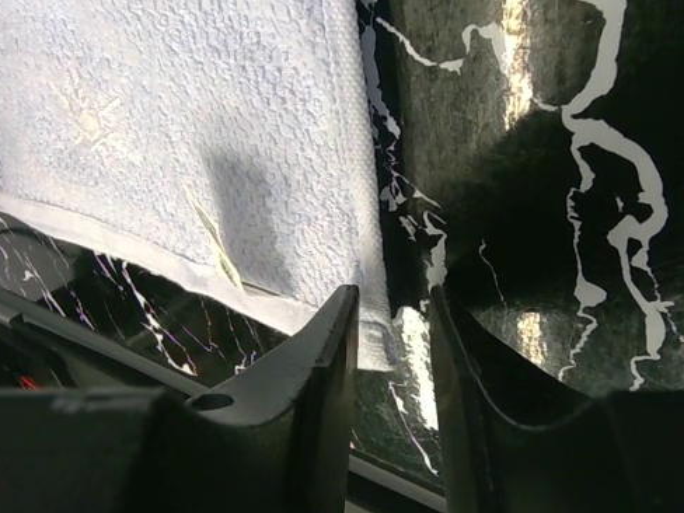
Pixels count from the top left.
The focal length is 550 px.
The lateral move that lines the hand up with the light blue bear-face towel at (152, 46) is seven centimetres to the left.
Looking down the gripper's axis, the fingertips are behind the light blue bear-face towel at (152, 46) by six centimetres.
